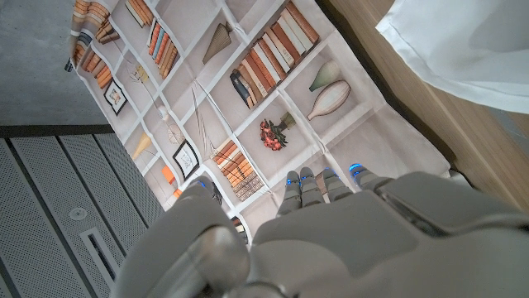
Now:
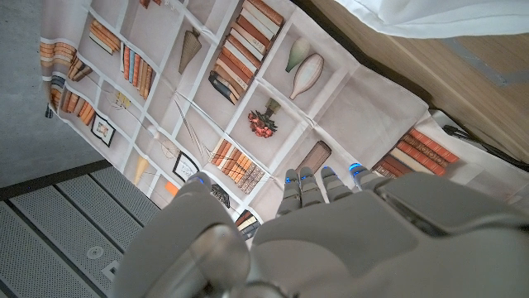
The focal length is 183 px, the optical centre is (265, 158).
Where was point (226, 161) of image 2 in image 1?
[227, 162]
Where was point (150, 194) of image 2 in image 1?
[144, 173]
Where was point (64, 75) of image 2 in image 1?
[91, 35]
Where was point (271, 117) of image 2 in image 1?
[283, 132]
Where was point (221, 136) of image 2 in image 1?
[229, 136]
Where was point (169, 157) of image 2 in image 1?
[172, 142]
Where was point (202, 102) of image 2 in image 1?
[218, 97]
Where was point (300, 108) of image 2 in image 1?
[315, 130]
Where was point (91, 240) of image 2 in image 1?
[78, 201]
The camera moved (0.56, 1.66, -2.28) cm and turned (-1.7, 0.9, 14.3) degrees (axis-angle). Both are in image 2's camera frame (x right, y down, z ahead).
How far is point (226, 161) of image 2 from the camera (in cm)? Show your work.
In image 1: (227, 162)
Lens distortion: small
With the camera's turn undone = (227, 162) rotated by (1.7, -0.9, -14.3) degrees = (226, 166)
Disparity in y = 166 - 161 = 5 px, too small to triangulate
Depth by eye ≈ 63.4 cm
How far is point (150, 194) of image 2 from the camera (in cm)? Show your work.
In image 1: (144, 173)
Lens distortion: small
With the camera's turn undone = (144, 173) rotated by (1.7, -0.9, -14.3) degrees = (147, 198)
Disparity in y = 198 - 194 = 4 px, too small to triangulate
Depth by eye ≈ 77.2 cm
